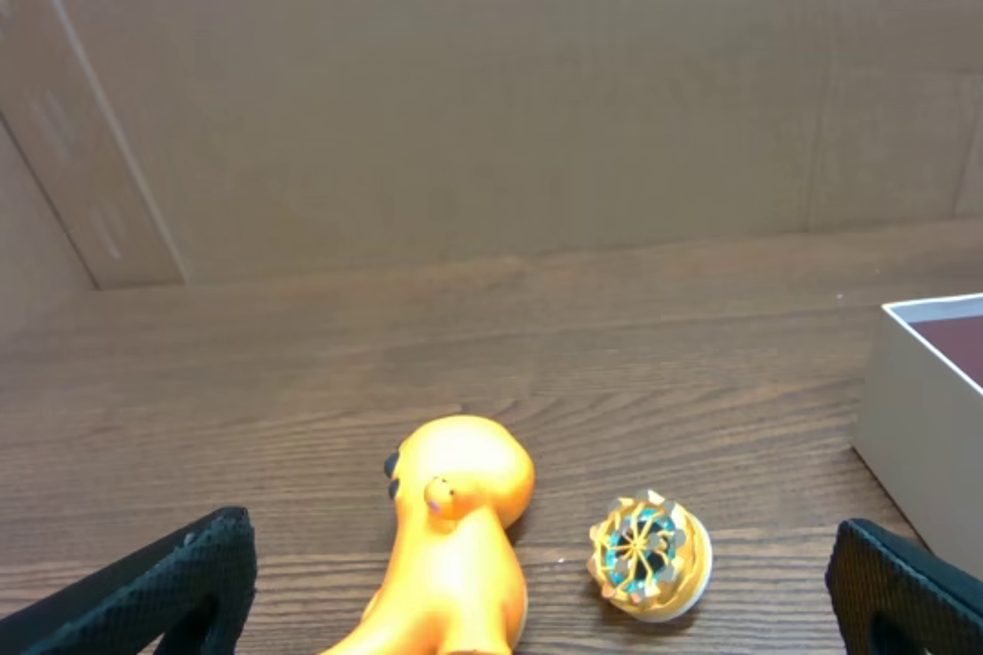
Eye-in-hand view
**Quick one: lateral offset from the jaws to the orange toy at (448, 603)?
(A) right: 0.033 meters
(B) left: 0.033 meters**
(B) left: 0.033 meters

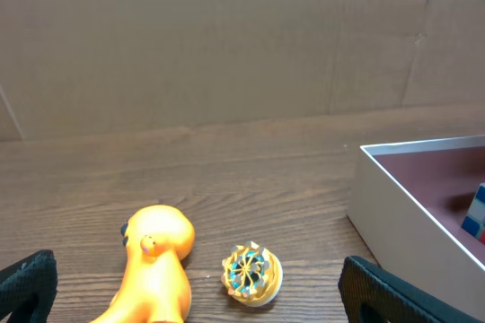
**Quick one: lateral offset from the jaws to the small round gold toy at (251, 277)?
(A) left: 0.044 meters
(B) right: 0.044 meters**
(B) right: 0.044 meters

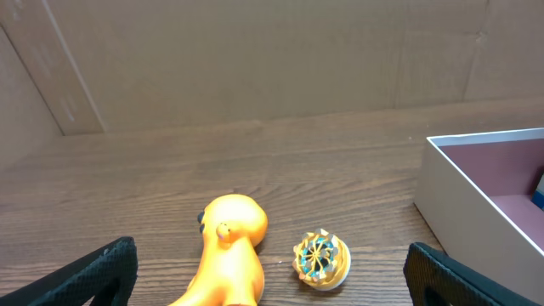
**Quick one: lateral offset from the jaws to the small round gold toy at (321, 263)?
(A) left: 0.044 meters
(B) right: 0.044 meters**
(B) right: 0.044 meters

